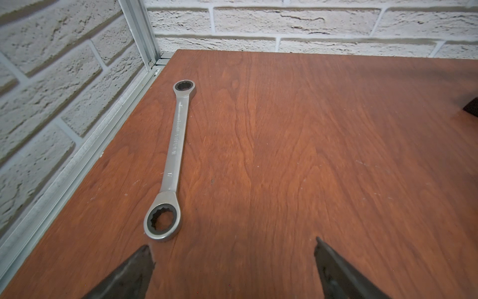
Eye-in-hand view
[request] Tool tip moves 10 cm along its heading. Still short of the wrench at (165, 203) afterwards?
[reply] No
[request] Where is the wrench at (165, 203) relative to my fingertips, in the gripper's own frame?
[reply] 6.7 cm to the left; 2.4 cm down; 6.1 cm forward
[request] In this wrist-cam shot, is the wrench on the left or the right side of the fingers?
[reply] left
